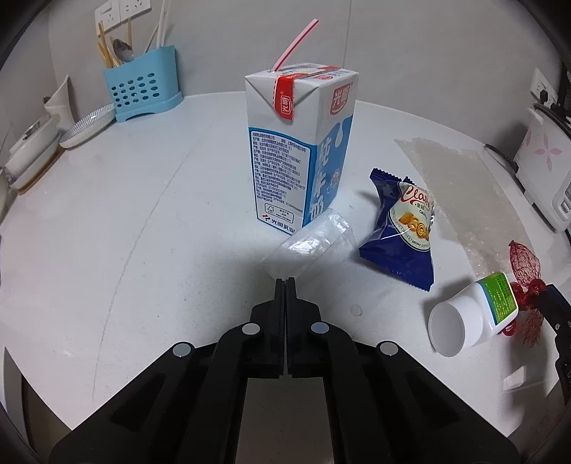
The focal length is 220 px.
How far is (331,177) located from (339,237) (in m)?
0.043

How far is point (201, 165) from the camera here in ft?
0.698

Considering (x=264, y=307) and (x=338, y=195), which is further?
(x=338, y=195)

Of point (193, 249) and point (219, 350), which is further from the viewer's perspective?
point (193, 249)

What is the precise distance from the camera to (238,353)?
64mm

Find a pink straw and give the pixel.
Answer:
(294,44)

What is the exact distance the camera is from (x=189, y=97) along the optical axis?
36.9 centimetres

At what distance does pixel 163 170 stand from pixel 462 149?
0.488 meters

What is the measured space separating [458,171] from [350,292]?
263 millimetres

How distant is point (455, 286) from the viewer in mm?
135

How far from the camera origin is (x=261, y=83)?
0.277ft

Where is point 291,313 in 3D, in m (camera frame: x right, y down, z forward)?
(0.003, 0.034, 0.090)

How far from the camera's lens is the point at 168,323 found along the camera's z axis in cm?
11.7

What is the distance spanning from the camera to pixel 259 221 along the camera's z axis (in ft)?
0.553

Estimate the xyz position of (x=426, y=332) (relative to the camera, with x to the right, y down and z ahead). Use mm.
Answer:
(97, 66, 116)

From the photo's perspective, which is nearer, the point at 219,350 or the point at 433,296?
the point at 219,350

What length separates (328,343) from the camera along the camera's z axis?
0.225 feet

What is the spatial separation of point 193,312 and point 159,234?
0.075 m
